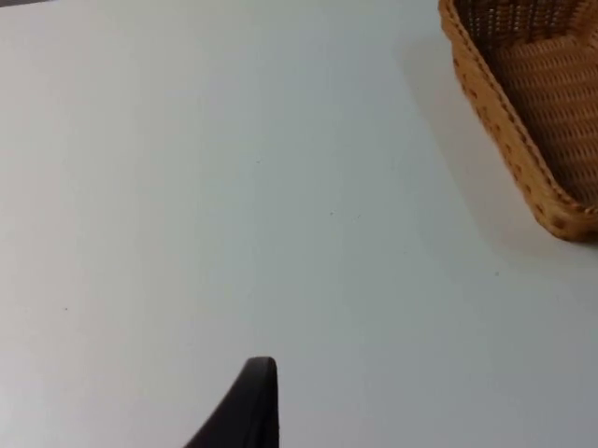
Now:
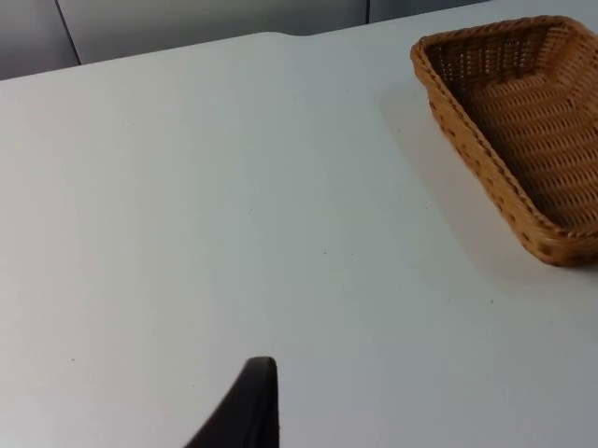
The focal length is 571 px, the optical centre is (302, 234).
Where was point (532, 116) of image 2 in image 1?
[558, 80]
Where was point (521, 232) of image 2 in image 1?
[535, 204]
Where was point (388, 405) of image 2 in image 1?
[386, 369]
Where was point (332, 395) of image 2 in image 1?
[330, 355]
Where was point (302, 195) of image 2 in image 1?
[313, 148]
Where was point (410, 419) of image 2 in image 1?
[407, 384]
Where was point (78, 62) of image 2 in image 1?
out of view
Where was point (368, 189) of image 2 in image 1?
[382, 146]
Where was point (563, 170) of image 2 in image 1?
[585, 141]
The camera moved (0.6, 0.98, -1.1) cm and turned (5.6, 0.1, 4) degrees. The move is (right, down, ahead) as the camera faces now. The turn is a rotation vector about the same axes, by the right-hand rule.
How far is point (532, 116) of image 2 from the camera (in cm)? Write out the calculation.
In image 1: (558, 80)
Lens distortion: small
Without the rotation = (558, 80) rotated by (-5.6, -0.1, -4) degrees = (542, 122)
Disparity in x = 542 - 532 = 10 px
Pixels from centre = 542 - 302 = 240 px
Depth = (focal length × move right - pixels from centre × move ahead) / disparity = (571 × 0.6 - 240 × (-1.1)) / 10 = (342.6 - (-264)) / 10 = 606.6 / 10 = 60.7 cm
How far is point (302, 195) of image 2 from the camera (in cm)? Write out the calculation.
In image 1: (313, 148)
Lens distortion: small
Without the rotation = (313, 148) rotated by (-5.6, -0.1, -4) degrees = (308, 204)
Disparity in y = 204 - 195 = 9 px, too small to triangulate
Estimated depth ≈ 55.3 cm
